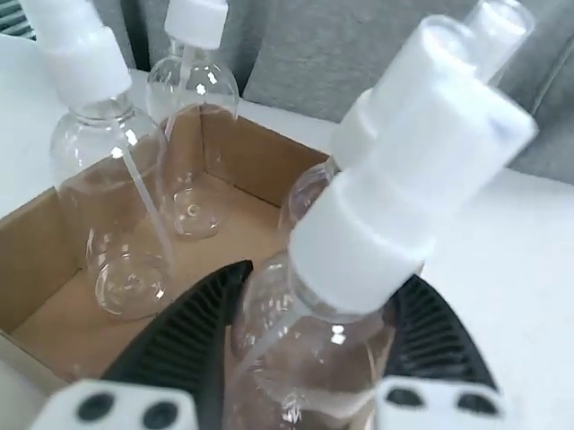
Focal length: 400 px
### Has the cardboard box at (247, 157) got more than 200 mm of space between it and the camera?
Yes

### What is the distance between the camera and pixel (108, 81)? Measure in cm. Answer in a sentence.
Seen from the camera, pixel (108, 81) lies at a depth of 12.0 cm.

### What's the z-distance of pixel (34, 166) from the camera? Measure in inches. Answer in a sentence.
In this image, the depth of pixel (34, 166) is roughly 10.3 in.

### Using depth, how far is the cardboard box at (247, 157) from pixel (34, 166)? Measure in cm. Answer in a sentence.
In the real scene, the cardboard box at (247, 157) and pixel (34, 166) are separated by 13.9 cm, point to point.

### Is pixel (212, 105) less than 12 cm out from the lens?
No

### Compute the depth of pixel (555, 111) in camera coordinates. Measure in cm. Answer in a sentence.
Pixel (555, 111) appears at a camera distance of 28.0 cm.

